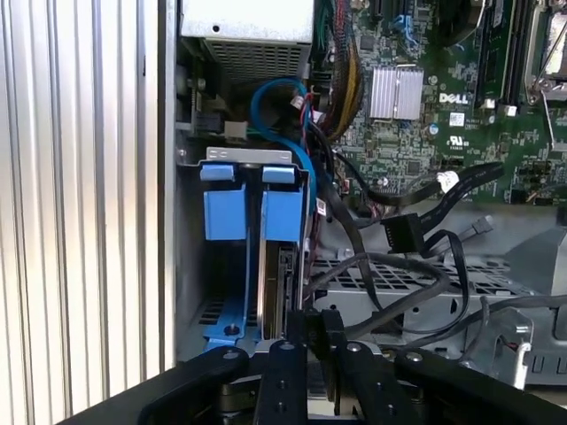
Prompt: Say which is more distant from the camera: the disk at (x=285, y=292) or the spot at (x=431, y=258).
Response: the spot at (x=431, y=258)

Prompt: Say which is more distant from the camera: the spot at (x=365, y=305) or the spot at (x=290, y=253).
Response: the spot at (x=365, y=305)

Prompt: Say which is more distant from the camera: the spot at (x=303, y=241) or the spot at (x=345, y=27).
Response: the spot at (x=345, y=27)

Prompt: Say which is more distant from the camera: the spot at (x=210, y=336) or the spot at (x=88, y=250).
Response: the spot at (x=88, y=250)

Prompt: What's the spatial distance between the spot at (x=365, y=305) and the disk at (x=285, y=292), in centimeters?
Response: approximately 8.4cm

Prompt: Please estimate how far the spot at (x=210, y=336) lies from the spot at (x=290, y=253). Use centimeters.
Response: approximately 7.9cm

